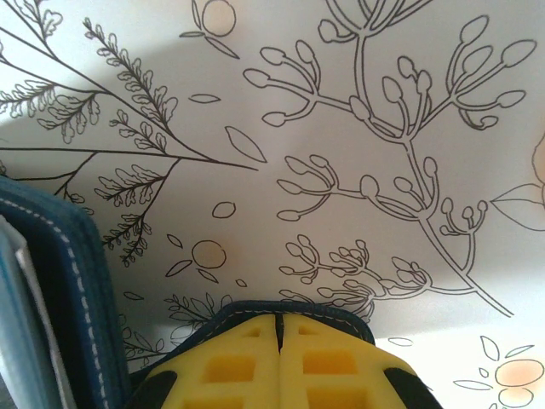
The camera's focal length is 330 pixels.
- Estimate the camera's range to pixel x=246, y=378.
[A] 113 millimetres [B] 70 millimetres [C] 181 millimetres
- B
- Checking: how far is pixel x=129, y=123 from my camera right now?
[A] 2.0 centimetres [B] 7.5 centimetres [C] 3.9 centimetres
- B
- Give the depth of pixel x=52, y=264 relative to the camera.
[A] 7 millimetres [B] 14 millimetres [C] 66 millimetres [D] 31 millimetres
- C
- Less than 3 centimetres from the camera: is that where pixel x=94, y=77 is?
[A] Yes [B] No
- B
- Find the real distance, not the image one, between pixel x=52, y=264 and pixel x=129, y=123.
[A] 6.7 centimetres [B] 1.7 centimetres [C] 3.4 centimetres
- C
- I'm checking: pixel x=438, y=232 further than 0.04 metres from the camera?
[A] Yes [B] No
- A
